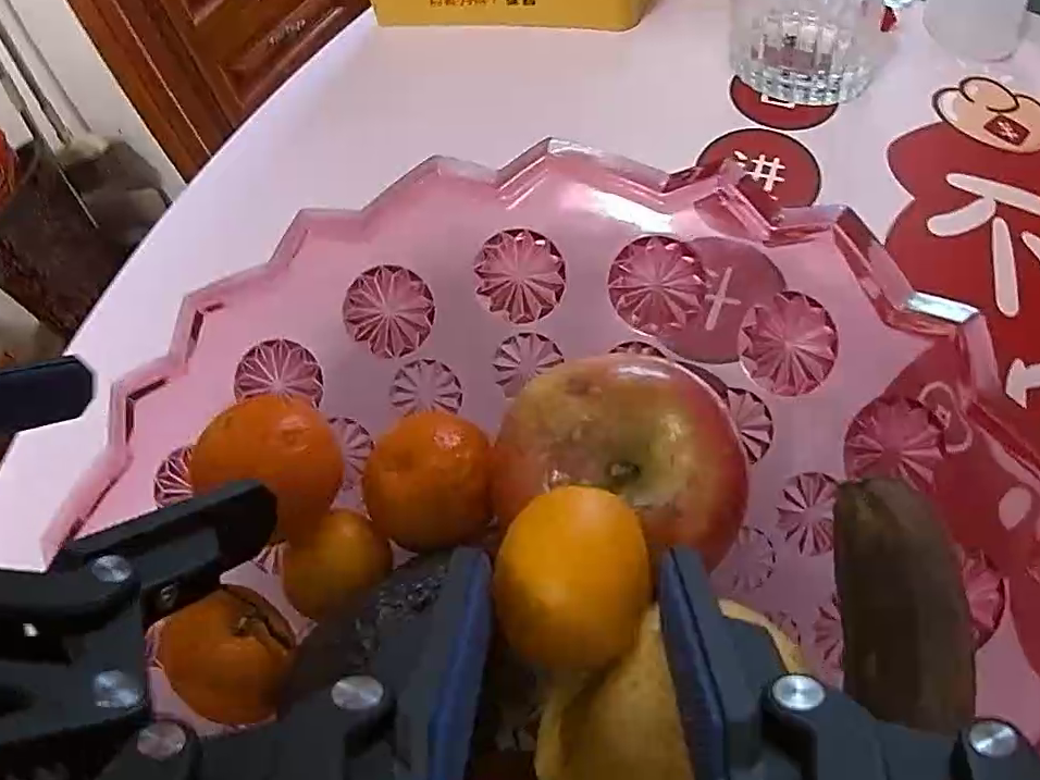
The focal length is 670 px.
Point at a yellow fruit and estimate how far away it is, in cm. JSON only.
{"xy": [627, 755], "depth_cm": 11.0}
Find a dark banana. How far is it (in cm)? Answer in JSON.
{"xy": [899, 603], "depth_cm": 11.8}
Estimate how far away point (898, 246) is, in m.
0.246
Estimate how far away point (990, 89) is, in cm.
29.1
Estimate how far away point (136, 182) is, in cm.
105.6
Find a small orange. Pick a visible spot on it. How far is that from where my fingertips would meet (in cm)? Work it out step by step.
Where the fingertips would meet: at (579, 576), depth ≈ 12.9 cm
Small orange: at (572, 581), depth ≈ 11.2 cm
Forward = object depth − fingertip depth = 11.2 − 12.9 = -1.7 cm
Right of the fingertips ≈ -0.1 cm
Down from the fingertips ≈ -0.4 cm
Distance = √(forward² + right² + down²) = √((-1.7)² + (-0.1)² + (-0.4)²) = 1.7 cm
